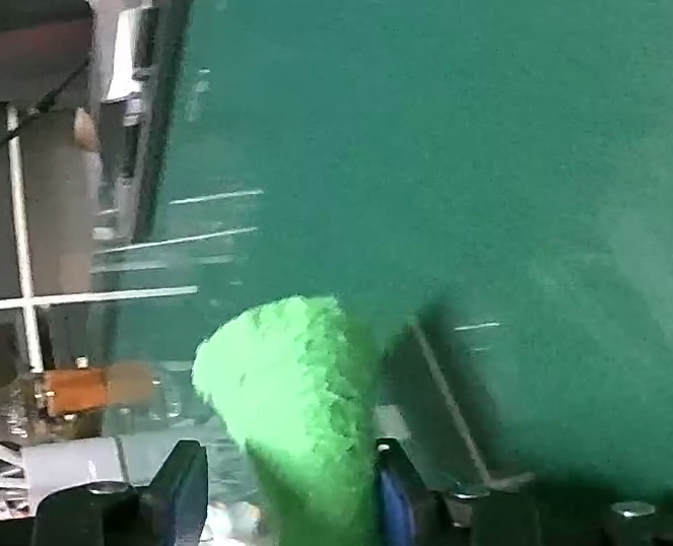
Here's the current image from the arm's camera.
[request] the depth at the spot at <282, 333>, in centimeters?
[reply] 16.1 centimeters
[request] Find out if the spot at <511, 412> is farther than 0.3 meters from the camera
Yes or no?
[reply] No
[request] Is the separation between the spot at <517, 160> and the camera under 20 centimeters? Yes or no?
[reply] Yes
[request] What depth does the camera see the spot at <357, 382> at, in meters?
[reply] 0.154 meters
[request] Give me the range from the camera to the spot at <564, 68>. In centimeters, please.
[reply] 14.1 centimeters
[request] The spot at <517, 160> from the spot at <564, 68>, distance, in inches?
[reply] 1.0 inches
